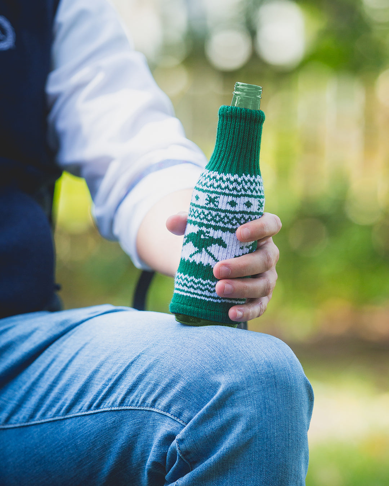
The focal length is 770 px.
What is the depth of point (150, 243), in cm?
86.5
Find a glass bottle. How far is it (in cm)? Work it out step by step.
Pixel: (219, 191)
Opposite edges: (193, 325), (251, 86)
Apparent size = sqrt((251 - 193)**2 + (325 - 86)**2) = 246 px
Physical size ~ 22.5 cm
Distance = focal length * physical size / apparent size = 770 * 22.5 / 246 = 70.4 cm
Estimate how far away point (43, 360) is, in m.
0.747
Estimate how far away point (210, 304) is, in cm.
70.7
